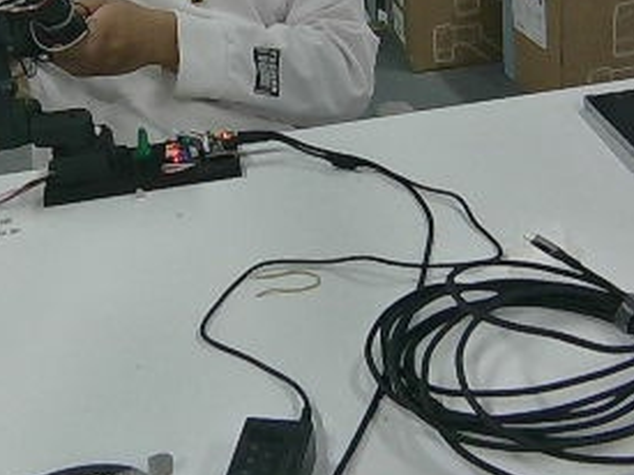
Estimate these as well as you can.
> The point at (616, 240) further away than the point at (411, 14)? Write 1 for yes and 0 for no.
0
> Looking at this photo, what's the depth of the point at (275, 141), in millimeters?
1090 millimeters.
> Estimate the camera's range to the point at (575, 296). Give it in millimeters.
802 millimeters.
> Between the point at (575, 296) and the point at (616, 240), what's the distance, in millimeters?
102 millimeters.
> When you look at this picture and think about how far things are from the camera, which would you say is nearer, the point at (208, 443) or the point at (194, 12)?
The point at (208, 443).
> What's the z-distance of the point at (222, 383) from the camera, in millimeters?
773 millimeters.
